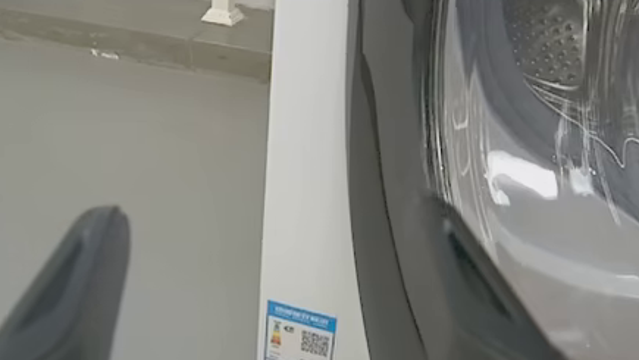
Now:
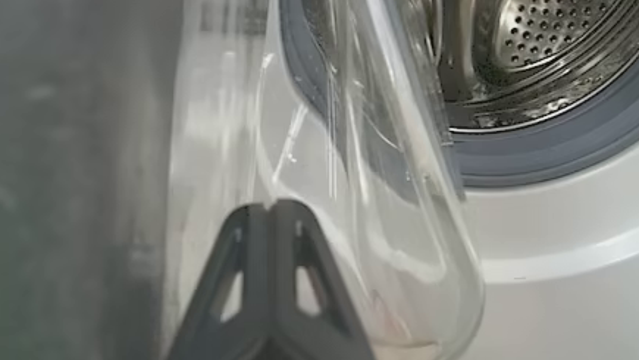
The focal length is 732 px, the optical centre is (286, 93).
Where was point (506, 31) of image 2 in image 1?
out of view
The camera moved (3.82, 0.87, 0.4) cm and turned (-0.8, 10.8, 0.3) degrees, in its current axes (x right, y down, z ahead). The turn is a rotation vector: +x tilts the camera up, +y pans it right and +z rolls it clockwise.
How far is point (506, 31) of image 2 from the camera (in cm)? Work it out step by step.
In image 1: out of view, so can't triangulate
Depth ≈ 78.4 cm
